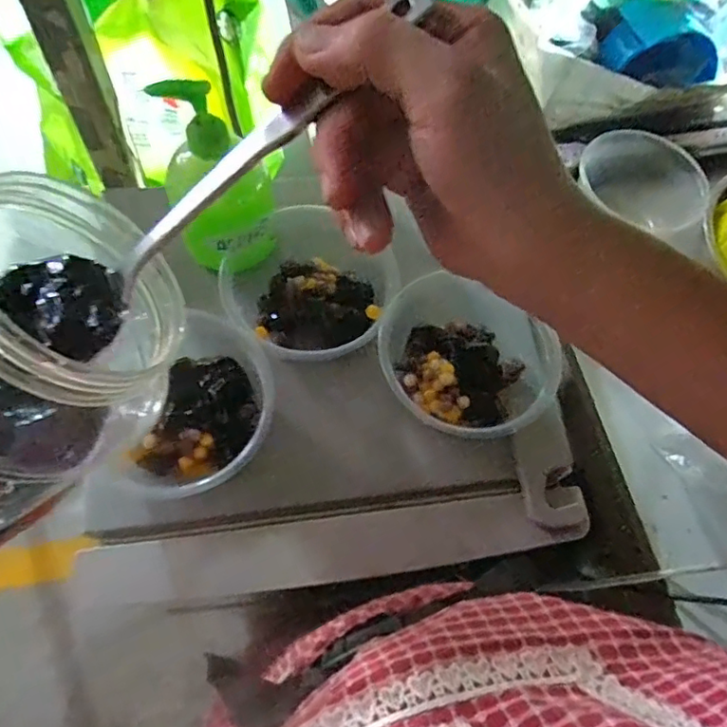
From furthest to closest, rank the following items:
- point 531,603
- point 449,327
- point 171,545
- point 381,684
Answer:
point 449,327 > point 171,545 > point 531,603 > point 381,684

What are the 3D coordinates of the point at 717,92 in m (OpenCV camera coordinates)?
(0.445, -0.340, 0.717)

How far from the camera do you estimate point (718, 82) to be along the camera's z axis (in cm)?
69.4

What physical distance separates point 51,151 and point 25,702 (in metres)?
0.937

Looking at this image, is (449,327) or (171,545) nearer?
(171,545)

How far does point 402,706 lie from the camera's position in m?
0.239

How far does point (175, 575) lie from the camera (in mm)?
414

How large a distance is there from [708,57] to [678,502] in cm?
51.0

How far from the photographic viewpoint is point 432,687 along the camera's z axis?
24.3 centimetres

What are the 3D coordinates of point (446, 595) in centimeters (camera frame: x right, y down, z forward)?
(5.6, 15.6, 38.3)

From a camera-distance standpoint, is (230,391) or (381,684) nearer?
(381,684)

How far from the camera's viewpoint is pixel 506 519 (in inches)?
17.32

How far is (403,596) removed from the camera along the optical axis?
0.386 m

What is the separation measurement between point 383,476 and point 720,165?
2.167 ft

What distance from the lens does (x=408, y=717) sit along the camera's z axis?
0.772ft

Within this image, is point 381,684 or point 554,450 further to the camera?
point 554,450

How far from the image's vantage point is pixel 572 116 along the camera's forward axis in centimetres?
68.1

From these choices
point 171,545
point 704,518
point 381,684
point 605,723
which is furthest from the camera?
point 704,518

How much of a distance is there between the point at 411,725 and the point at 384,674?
0.079 ft

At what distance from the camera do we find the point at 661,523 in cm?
53.1

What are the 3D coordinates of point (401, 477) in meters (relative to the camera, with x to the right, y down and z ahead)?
(0.031, 0.091, 0.456)

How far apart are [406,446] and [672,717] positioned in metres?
0.266

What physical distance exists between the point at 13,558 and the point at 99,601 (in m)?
0.180
